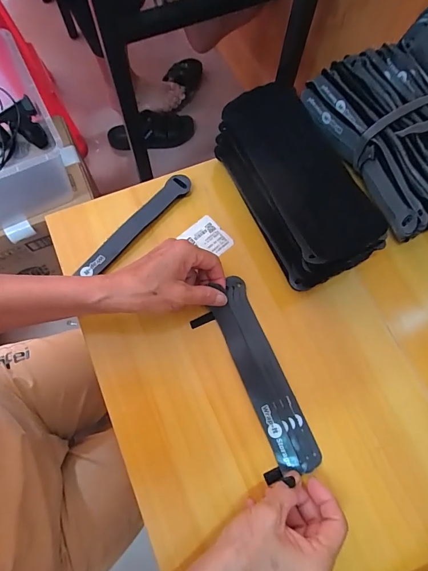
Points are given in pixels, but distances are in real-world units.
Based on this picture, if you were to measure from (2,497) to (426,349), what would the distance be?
429 millimetres

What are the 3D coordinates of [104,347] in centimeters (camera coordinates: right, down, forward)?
(-11.4, 6.4, 35.8)

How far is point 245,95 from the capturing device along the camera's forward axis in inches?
14.34

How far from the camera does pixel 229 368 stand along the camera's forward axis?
352 millimetres

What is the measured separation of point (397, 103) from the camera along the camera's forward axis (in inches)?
14.27

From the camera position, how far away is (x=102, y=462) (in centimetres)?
40.5

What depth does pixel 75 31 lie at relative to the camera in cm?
119.1

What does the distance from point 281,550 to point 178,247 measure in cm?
25.2

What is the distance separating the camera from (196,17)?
21.41 inches

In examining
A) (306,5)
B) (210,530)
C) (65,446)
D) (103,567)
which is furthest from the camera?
(306,5)

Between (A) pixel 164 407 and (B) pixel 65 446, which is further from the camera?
(B) pixel 65 446

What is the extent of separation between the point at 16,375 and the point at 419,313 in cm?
48.5

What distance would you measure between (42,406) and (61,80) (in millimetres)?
1127

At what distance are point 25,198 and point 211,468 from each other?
0.555 meters

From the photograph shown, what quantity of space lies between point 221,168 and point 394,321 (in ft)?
0.910

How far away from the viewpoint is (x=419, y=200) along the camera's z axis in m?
0.338

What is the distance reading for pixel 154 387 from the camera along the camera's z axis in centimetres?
34.8

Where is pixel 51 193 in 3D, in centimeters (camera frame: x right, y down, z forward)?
(-29.6, -16.7, 62.4)

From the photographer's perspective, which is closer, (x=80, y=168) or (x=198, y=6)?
(x=198, y=6)

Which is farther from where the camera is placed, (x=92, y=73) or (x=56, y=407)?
(x=92, y=73)

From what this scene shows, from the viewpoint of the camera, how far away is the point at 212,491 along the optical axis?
0.315 m

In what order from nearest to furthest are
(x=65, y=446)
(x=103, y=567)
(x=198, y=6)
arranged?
(x=103, y=567) < (x=65, y=446) < (x=198, y=6)

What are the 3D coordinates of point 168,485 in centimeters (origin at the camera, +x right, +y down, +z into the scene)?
(-4.2, 18.5, 31.9)
